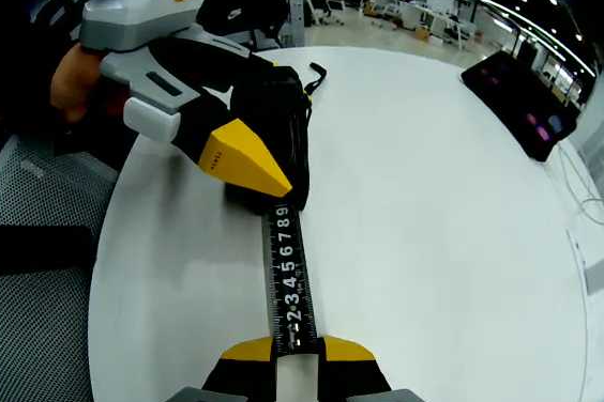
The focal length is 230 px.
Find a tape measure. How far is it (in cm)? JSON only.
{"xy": [293, 329], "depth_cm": 10.8}
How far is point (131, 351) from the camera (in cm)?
12.3
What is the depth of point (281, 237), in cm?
13.5
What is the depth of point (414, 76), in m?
0.277
